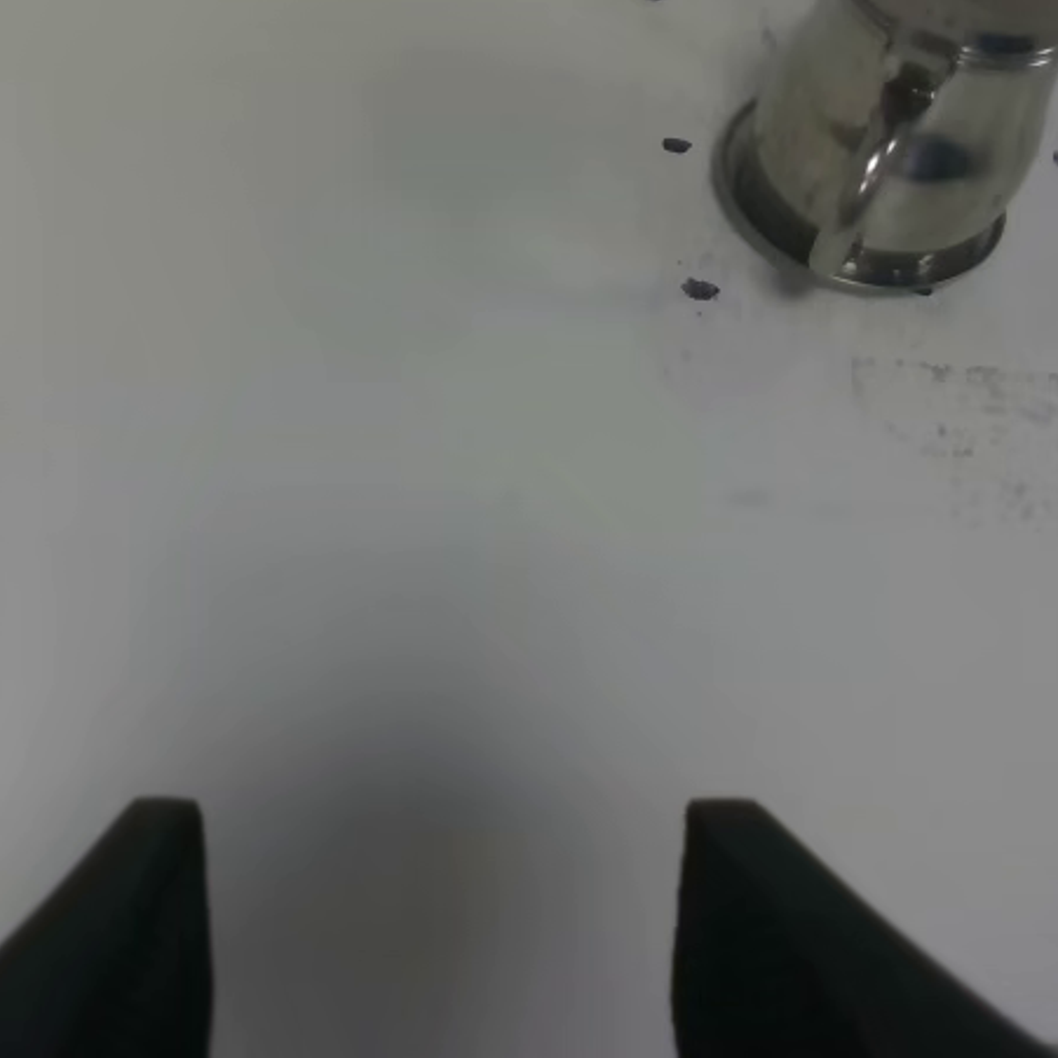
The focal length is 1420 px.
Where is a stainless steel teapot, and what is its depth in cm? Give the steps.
Location: (878, 160)
Edge pixels: (791, 40), (1038, 149)
Size in pixels = √((1038 − 791)² + (149 − 40)²) = 270 px
Real size ≈ 7.8 cm
Depth = focal length × real size / size in pixels = 1420 × 7.8 / 270 = 41.0 cm
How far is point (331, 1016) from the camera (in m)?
0.32
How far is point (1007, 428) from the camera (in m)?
0.43
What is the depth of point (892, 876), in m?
0.35
